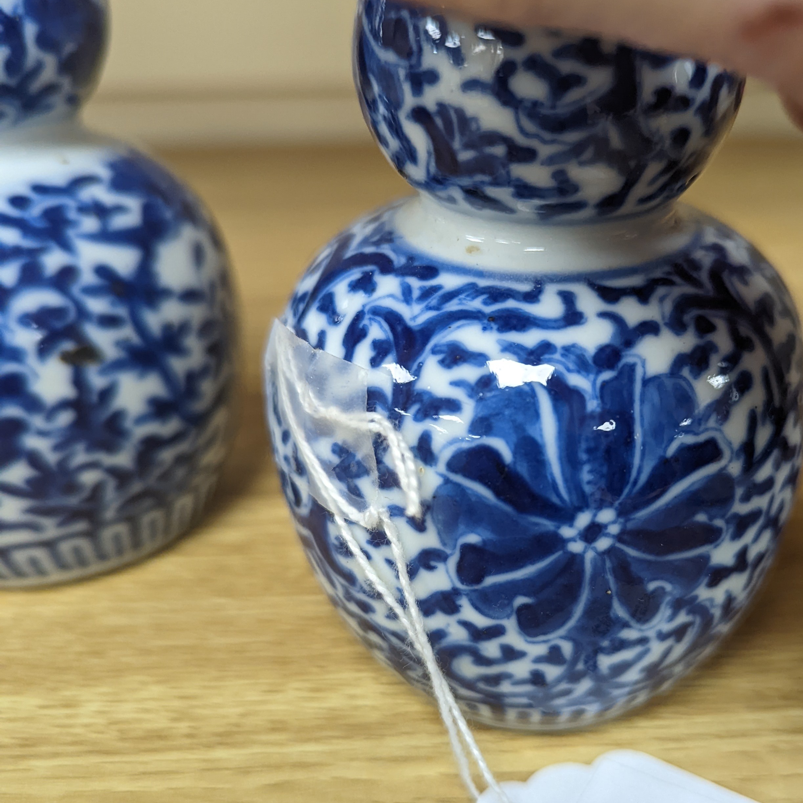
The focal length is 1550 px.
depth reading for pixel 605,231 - 19.5 centimeters
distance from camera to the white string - 19.5 centimeters
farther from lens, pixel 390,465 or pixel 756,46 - pixel 390,465
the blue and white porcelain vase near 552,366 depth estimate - 18.7 centimeters
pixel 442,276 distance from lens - 19.5 centimeters
